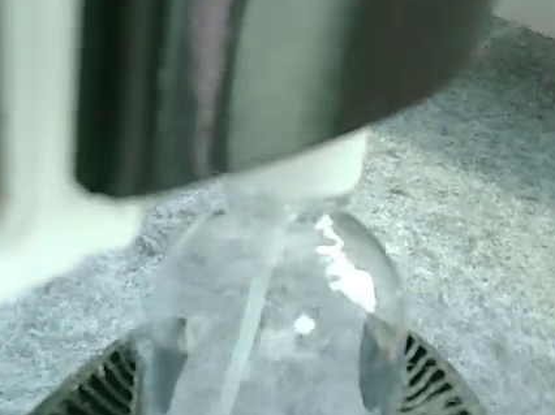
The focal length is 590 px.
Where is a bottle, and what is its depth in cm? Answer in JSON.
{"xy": [275, 332], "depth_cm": 9.3}
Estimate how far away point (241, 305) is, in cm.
9.4
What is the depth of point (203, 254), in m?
0.098
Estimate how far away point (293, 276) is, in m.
0.093
